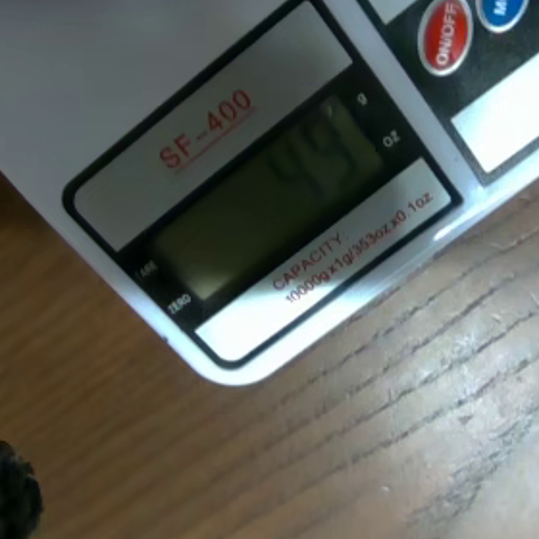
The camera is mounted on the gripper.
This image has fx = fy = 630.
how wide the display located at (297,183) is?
0.020 metres

